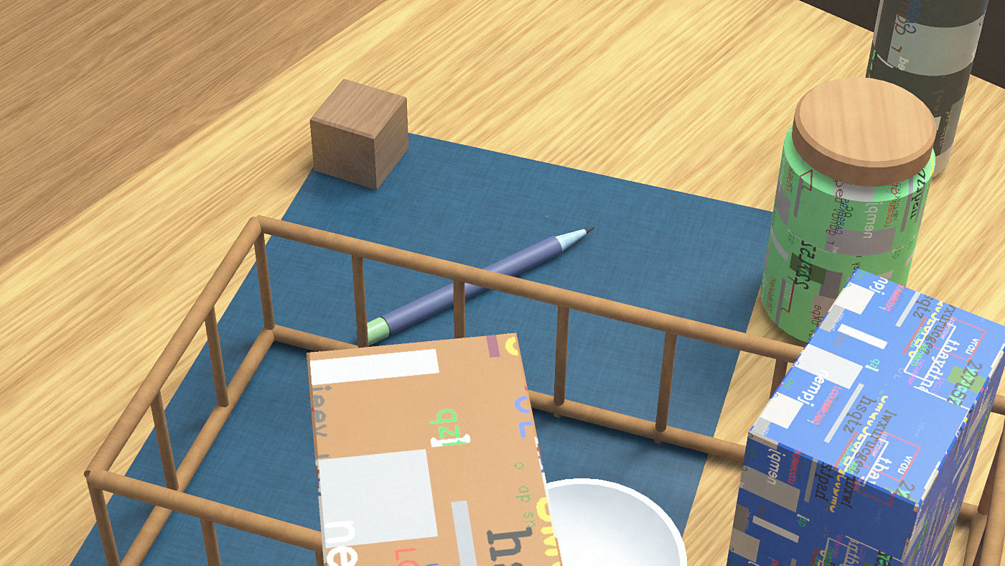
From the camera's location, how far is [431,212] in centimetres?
93.4

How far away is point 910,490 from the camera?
0.596 meters

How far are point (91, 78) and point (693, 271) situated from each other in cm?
140.5

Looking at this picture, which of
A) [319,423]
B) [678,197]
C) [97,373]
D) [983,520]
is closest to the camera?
[319,423]

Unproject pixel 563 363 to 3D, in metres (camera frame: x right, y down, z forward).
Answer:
(0.028, 0.037, 0.805)

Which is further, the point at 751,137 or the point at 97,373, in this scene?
the point at 751,137

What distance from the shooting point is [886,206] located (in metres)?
0.794

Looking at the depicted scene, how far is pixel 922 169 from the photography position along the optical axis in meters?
0.801

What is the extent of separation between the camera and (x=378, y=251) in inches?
31.29

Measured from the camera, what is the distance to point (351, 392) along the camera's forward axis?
0.457 m

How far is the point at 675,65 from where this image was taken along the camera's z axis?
40.47 inches

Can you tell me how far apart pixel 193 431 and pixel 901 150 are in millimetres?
351

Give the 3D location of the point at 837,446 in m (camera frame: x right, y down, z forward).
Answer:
(0.117, 0.057, 0.610)

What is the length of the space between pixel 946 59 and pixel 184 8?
1521 mm

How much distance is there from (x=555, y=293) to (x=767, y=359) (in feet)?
0.459

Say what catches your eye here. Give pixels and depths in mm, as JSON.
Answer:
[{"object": "jar", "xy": [845, 197], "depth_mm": 792}]

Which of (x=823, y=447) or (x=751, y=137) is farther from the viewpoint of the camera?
(x=751, y=137)

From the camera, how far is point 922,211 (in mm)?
818
